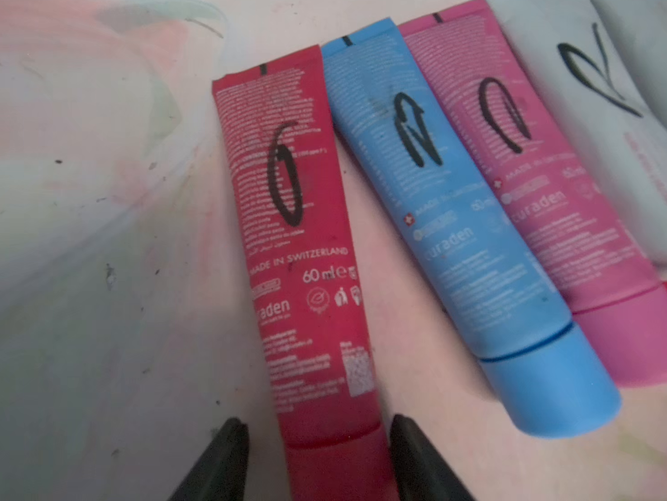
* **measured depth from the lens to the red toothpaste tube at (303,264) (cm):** 9
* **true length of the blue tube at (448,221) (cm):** 15
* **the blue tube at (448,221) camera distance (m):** 0.10
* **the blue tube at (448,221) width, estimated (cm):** 3
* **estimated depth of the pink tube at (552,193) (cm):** 10
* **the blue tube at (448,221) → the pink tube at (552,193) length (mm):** 36
